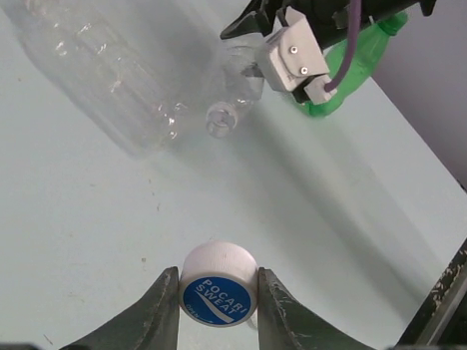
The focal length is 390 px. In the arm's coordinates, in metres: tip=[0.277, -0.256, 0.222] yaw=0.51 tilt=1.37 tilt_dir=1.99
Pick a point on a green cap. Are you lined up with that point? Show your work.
Green cap: at (395, 25)
Going straight down, the gripper lands at: (220, 279)
Gap right in the image ≈ 0.234 m
Gap up in the image ≈ 0.350 m
Image right, in the arm's axes = (cos(yaw), sin(yaw)) = (cos(0.51), sin(0.51)) = (0.873, 0.488)
Image up, in the arm's axes = (-sin(yaw), cos(yaw)) = (-0.488, 0.873)
Move = gap right × image right + gap up × image up = 0.234 × (0.873, 0.488) + 0.350 × (-0.488, 0.873) = (0.033, 0.420) m
Goal = tip + move = (0.277, -0.256) + (0.033, 0.420) = (0.310, 0.164) m
Distance to move = √(0.033² + 0.420²) = 0.421 m
Lined up (within 0.02 m)? 0.421 ≥ 0.02, so no
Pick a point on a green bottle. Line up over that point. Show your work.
Green bottle: at (373, 40)
Going straight down, the gripper lands at: (220, 279)
Gap right in the image ≈ 0.224 m
Gap up in the image ≈ 0.349 m
Image right, in the arm's axes = (cos(yaw), sin(yaw)) = (cos(0.51), sin(0.51)) = (0.873, 0.488)
Image up, in the arm's axes = (-sin(yaw), cos(yaw)) = (-0.488, 0.873)
Move = gap right × image right + gap up × image up = 0.224 × (0.873, 0.488) + 0.349 × (-0.488, 0.873) = (0.025, 0.414) m
Goal = tip + move = (0.277, -0.256) + (0.025, 0.414) = (0.302, 0.158) m
Distance to move = √(0.025² + 0.414²) = 0.415 m
Lined up to begin with (within 0.02 m)? 0.415 ≥ 0.02, so no
